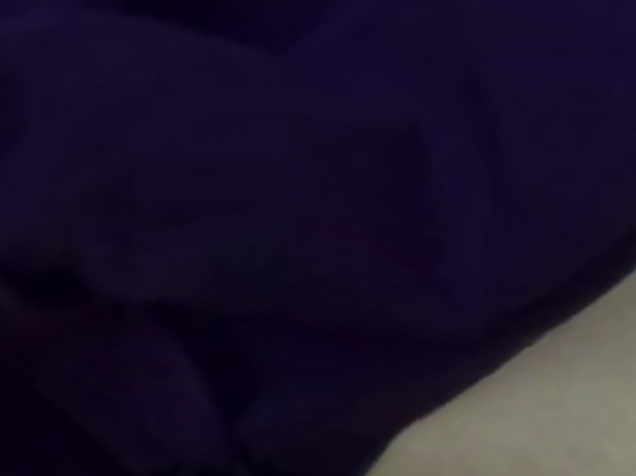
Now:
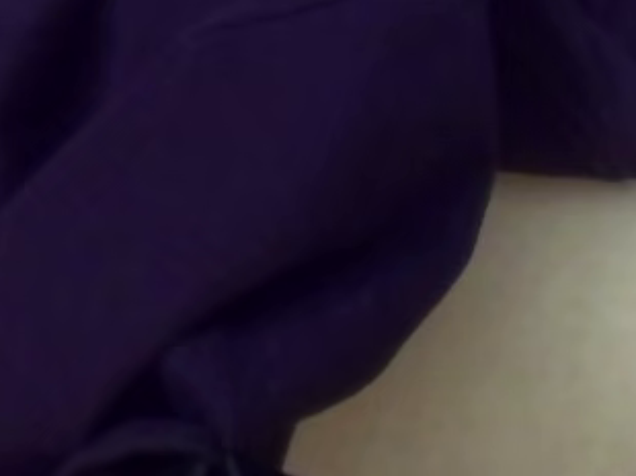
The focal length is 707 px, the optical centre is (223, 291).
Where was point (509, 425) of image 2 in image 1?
out of view
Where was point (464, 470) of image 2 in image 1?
out of view
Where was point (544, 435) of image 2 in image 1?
out of view
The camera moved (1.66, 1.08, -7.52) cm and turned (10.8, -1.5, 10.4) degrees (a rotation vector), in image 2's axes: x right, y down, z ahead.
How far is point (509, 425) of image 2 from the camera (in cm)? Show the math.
Match in image 1: out of view, so can't triangulate
Estimated depth ≈ 18.6 cm
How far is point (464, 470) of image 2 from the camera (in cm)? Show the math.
Match in image 1: out of view, so can't triangulate
Estimated depth ≈ 18.7 cm
